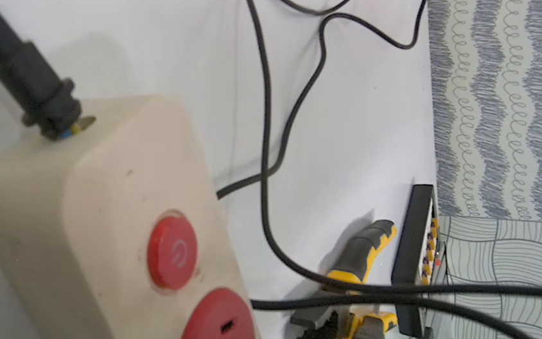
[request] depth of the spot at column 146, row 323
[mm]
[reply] 90 millimetres
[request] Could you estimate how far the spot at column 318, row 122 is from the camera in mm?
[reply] 269 millimetres
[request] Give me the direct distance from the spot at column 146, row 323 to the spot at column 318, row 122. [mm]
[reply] 195 millimetres
